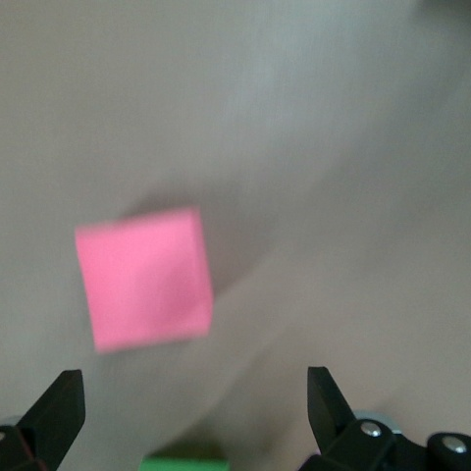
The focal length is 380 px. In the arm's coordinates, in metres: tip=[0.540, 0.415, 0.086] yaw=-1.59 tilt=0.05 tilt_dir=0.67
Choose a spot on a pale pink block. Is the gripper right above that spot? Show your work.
Pale pink block: at (143, 264)
Going straight down, the gripper lands at: (207, 318)
Offset right in the image ~ -0.028 m
Offset up in the image ~ 0.043 m
Image right, in the arm's axes = (cos(yaw), sin(yaw)) = (cos(-1.59), sin(-1.59)) = (-0.019, -1.000)
Image up, in the arm's axes = (-sin(yaw), cos(yaw)) = (1.000, -0.019)
Move = offset right * image right + offset up * image up = -0.028 * (-0.019, -1.000) + 0.043 * (1.000, -0.019) = (0.044, 0.027) m
New position = tip + move = (0.540, 0.415) + (0.044, 0.027) = (0.584, 0.442) m
Length of the move = sqrt(0.044**2 + 0.027**2) = 0.052 m
Lined up (within 0.02 m)? 0.052 >= 0.02, so no
